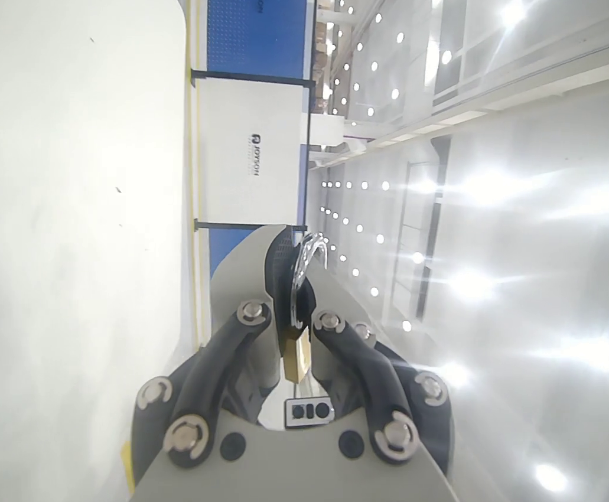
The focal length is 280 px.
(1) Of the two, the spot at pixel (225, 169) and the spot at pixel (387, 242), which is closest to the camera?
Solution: the spot at pixel (225, 169)
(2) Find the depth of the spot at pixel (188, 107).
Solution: 2.66 m
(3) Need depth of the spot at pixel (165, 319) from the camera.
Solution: 0.49 m
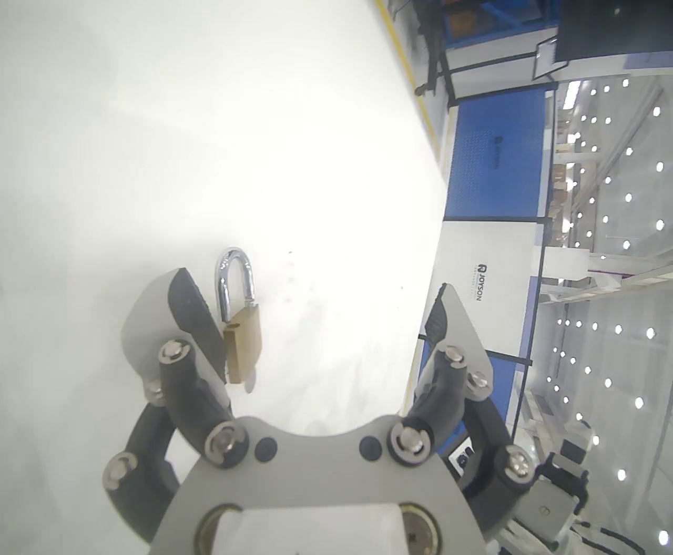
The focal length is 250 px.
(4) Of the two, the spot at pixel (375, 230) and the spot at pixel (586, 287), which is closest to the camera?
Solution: the spot at pixel (375, 230)
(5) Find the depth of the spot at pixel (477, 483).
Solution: 0.07 m
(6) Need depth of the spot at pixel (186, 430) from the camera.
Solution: 0.06 m
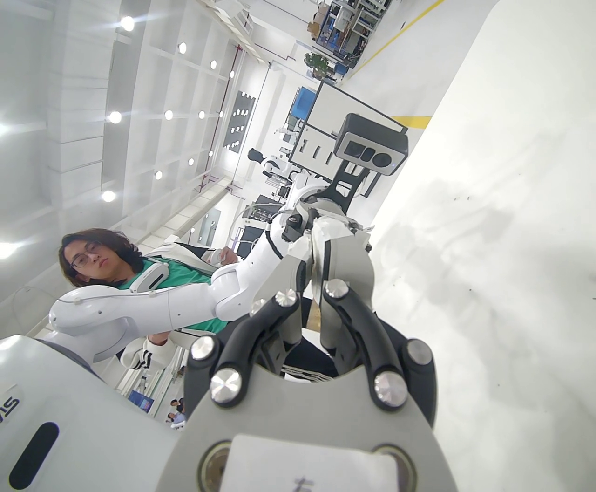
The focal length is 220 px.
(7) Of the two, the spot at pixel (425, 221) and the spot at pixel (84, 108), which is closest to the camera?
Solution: the spot at pixel (425, 221)
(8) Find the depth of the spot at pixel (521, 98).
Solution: 0.27 m
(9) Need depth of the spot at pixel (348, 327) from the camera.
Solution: 0.08 m
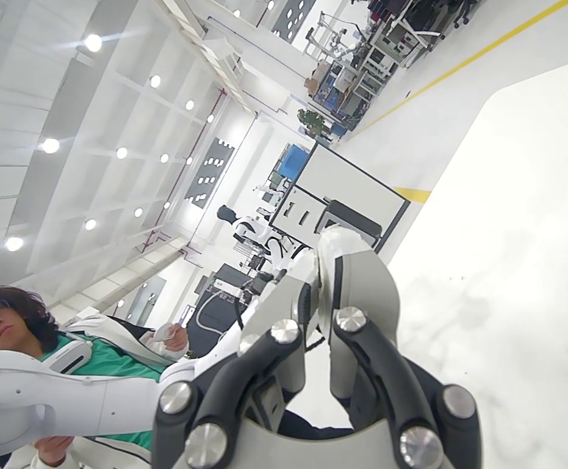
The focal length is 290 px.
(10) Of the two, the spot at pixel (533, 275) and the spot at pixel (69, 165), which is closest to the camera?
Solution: the spot at pixel (533, 275)
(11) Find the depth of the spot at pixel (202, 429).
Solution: 0.06 m
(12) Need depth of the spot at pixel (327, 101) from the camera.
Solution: 5.39 m
